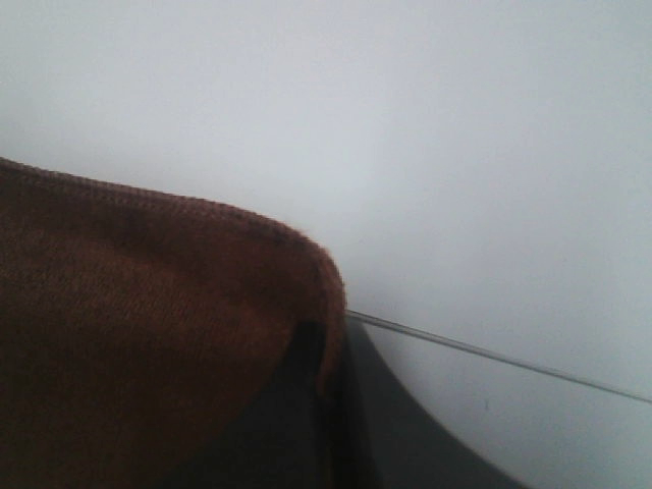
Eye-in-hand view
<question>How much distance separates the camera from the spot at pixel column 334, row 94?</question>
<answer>~28.6cm</answer>
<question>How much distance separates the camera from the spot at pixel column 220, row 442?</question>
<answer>~7.2cm</answer>
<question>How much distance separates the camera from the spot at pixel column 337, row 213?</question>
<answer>~24.7cm</answer>
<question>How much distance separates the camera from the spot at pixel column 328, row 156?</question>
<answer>~26.5cm</answer>
